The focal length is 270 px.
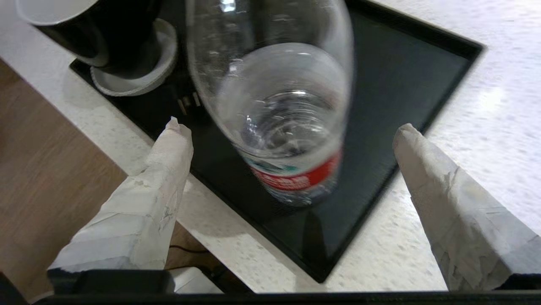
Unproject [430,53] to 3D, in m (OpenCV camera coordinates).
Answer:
(0.143, -0.092, 0.248)

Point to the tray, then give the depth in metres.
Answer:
(401, 84), 0.241 metres

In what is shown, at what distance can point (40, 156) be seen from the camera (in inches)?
48.57

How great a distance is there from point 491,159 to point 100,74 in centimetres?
38.0

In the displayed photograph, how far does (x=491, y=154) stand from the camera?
21.1 cm

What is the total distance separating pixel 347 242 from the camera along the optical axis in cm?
20.4

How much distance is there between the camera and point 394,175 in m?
0.21

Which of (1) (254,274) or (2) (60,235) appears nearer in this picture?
(1) (254,274)

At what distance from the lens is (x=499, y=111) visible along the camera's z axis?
0.728 feet

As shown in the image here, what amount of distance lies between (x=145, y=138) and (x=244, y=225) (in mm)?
142

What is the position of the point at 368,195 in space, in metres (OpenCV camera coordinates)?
(0.075, 0.033, 0.214)

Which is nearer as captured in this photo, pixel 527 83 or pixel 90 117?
pixel 527 83

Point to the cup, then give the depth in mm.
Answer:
(72,34), 214 mm

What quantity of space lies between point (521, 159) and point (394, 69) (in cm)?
12.0

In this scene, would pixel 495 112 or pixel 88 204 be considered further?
pixel 88 204

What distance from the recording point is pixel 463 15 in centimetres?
26.0

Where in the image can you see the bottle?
(287,140)

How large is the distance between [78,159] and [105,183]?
0.20m

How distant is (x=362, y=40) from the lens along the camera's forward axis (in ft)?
0.87

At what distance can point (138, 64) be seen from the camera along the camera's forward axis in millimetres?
270
